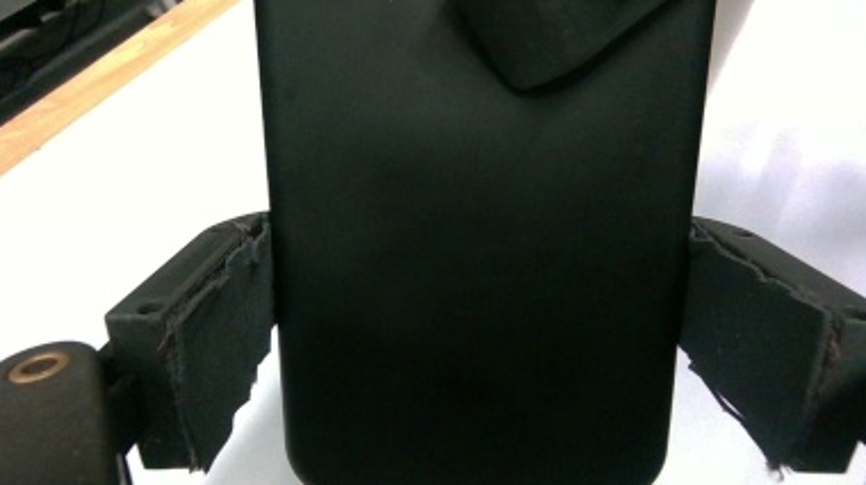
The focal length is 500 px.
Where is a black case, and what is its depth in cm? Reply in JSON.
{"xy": [481, 203], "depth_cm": 7.9}
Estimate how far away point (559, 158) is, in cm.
7.8
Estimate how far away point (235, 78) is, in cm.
35.7
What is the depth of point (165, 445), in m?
0.062
